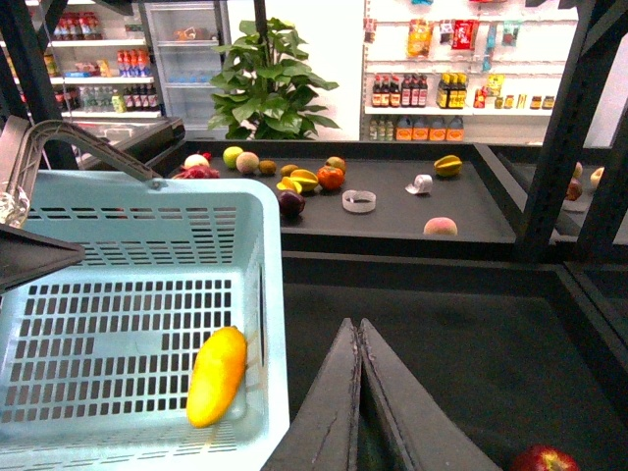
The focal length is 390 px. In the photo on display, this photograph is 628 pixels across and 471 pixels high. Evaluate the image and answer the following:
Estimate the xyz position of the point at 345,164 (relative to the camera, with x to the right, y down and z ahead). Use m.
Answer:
(0.108, -0.264, 1.355)

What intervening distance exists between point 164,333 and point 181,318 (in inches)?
1.11

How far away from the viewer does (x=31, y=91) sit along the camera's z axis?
0.750 meters

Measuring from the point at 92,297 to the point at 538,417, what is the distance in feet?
2.131

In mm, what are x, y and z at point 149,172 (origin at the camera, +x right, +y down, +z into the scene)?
(-168, -70, 396)

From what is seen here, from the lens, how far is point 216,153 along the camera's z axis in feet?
4.840

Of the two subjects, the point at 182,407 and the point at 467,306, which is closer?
the point at 182,407

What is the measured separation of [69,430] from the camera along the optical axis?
462 millimetres

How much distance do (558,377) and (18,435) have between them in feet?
2.476

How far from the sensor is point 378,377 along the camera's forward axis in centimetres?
7.5

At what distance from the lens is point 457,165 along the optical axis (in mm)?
1232

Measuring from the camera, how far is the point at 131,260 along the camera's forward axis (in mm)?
519

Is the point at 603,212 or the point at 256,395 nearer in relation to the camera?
the point at 256,395

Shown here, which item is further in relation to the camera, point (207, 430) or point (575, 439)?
point (575, 439)

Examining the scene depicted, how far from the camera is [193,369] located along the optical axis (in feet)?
1.668

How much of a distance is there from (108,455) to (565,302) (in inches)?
29.06

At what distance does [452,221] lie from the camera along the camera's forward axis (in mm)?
952
